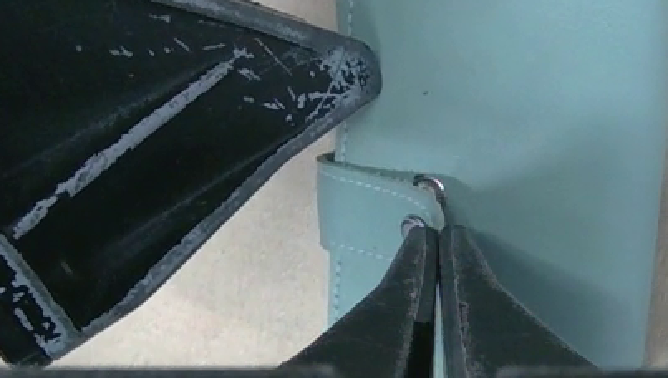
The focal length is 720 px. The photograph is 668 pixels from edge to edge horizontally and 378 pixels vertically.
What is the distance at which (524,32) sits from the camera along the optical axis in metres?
0.136

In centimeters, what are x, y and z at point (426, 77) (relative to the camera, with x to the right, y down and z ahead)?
(2.0, -2.3, 14.9)

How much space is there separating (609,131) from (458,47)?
35mm

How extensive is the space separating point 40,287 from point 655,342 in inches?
4.79

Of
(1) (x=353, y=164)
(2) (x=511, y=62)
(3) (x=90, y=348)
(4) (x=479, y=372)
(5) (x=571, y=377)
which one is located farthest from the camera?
(3) (x=90, y=348)

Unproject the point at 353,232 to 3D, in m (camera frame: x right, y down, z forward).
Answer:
(0.005, 0.010, 0.165)

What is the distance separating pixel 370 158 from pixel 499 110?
0.032m

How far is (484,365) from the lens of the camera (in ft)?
0.253

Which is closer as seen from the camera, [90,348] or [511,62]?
[511,62]

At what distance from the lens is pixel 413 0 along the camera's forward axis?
0.148 meters

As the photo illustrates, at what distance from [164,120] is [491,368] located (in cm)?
7.5

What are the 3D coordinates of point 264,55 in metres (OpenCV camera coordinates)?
(-0.012, -0.025, 0.136)

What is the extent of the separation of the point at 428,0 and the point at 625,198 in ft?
0.185

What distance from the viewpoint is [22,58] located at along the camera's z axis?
114 mm

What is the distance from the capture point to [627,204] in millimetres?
133

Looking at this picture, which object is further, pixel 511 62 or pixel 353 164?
pixel 353 164

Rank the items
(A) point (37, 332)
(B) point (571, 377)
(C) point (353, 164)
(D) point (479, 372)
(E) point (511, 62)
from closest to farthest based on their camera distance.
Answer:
(B) point (571, 377) → (D) point (479, 372) → (A) point (37, 332) → (E) point (511, 62) → (C) point (353, 164)

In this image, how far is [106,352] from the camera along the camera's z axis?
27.1 cm

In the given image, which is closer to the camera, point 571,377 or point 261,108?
point 571,377

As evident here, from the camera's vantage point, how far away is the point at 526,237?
14.4 cm

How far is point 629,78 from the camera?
0.419 feet

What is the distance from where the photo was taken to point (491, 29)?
140 millimetres
